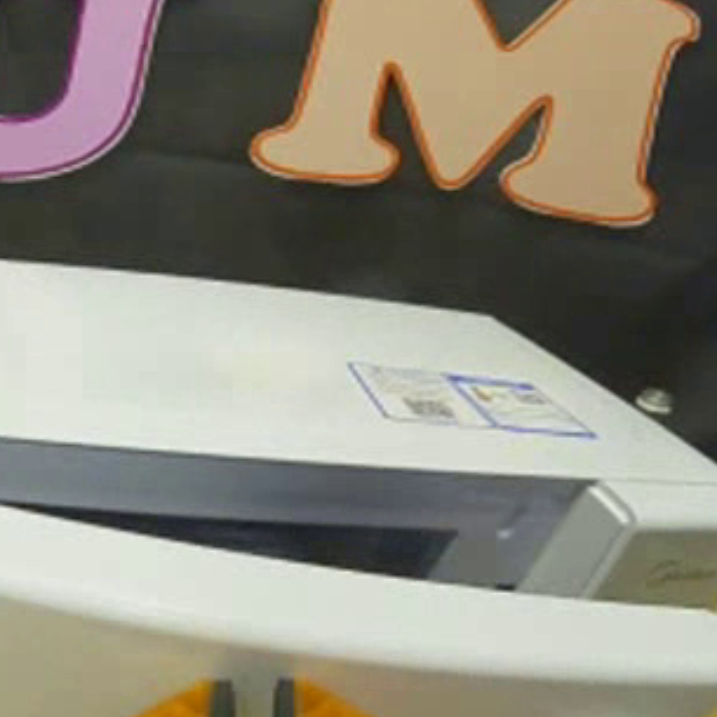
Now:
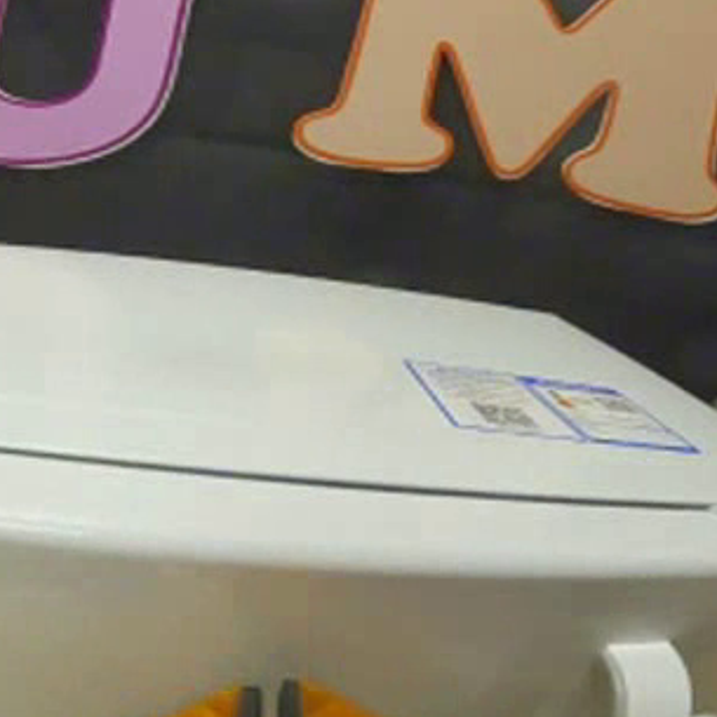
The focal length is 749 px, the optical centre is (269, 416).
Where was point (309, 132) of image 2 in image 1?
[264, 148]
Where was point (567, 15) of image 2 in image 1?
[507, 33]
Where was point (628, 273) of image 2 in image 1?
[562, 274]
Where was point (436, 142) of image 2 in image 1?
[382, 155]
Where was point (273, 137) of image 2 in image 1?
[231, 153]
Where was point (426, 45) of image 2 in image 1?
[375, 65]
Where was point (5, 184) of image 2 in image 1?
out of view
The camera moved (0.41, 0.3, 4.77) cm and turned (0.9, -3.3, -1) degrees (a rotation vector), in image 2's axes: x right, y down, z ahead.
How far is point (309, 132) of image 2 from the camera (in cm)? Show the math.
Match in image 1: (264, 148)
Lens distortion: too large to triangulate
Depth: about 51.3 cm
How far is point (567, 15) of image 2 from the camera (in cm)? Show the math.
Match in image 1: (507, 33)
Lens distortion: too large to triangulate
Depth: about 45.3 cm
